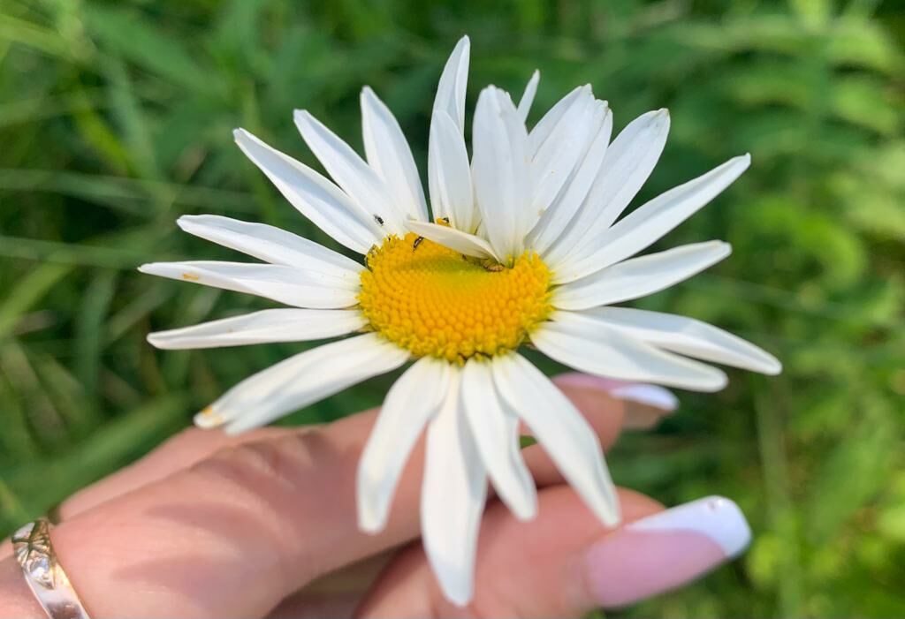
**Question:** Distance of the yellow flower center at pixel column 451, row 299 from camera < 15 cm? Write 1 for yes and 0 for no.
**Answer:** 1

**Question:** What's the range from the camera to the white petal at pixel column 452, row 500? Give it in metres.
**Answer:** 0.100 m.

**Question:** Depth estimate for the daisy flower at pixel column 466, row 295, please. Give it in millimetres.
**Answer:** 111 mm.

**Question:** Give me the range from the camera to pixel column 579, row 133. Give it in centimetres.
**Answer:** 10.9 cm.

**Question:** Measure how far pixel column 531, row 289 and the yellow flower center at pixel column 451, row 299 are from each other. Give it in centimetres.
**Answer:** 0.8 cm.

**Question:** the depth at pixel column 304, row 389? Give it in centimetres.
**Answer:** 10.0 cm.

